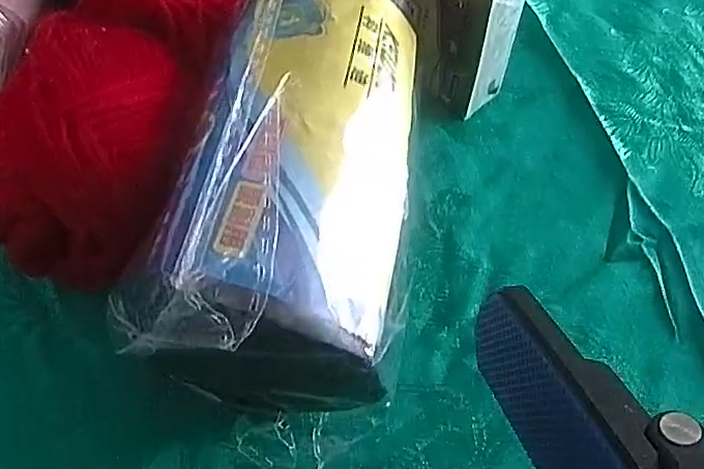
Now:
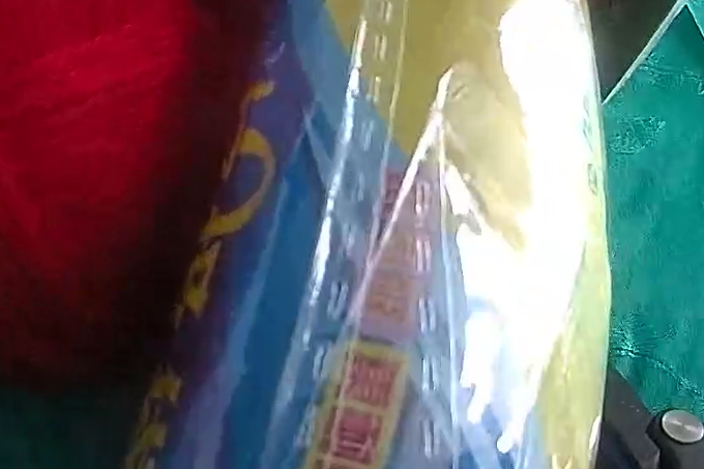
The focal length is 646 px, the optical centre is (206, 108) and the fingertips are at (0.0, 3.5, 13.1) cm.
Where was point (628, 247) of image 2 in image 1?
[486, 205]
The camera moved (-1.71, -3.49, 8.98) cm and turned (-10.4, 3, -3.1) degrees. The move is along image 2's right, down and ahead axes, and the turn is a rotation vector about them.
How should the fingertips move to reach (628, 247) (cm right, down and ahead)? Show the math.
Same point in image 1: (486, 205)
Lens distortion: too large to triangulate
Depth by eye ≈ 13.2 cm
Right of the camera ≈ 10.5 cm
Down from the camera ≈ 3.5 cm
From the fingertips = (right, down, depth) − fingertips = (10.5, 3.5, 13.2) − (0.0, 3.5, 13.1) = (10.5, 0.0, 0.1) cm
Between the fingers? no
